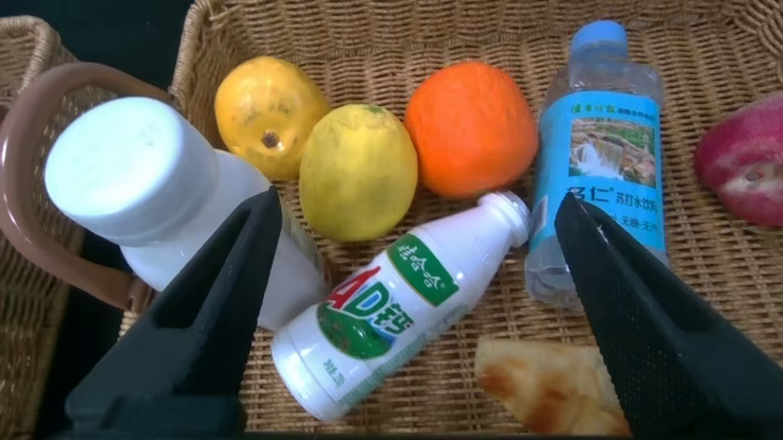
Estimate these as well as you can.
So how long's the white bottle at (360, 334)? Measure in metres. No need to be exact. -> 0.14 metres.
Can the hand, opened 0.08 metres, get around the smaller yellow fruit at (360, 164)? -> Yes.
To pick up the white bottle at (360, 334), how wide is it across? Measure in metres. No need to be exact. -> 0.05 metres.
Guess how far the white bottle at (360, 334) is from the lens. Measure in metres. No need to be exact. -> 0.18 metres.
